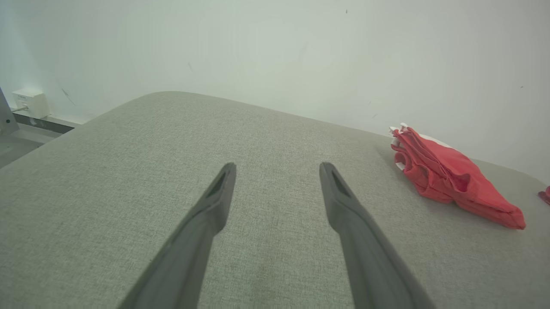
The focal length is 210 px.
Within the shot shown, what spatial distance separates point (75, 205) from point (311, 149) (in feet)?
0.988

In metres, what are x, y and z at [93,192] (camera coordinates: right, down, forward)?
(-0.190, 0.029, 0.210)

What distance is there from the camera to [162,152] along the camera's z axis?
27.3cm

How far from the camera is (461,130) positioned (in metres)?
0.648

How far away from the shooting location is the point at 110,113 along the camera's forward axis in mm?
357

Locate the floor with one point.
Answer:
[17,143]

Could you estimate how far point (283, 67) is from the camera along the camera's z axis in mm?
606

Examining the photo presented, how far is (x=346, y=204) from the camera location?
7.8cm

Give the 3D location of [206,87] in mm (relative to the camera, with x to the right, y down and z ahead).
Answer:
(-221, -245, 653)

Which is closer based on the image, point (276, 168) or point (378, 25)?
point (276, 168)

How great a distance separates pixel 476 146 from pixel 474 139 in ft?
0.099

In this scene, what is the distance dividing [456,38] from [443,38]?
0.036m

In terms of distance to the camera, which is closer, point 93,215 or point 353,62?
point 93,215

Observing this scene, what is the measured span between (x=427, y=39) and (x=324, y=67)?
0.907 ft

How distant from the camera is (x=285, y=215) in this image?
22.7 centimetres

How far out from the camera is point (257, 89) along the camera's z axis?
0.645 metres

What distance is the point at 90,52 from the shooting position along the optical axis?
24.65 inches

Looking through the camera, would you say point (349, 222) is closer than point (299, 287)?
Yes
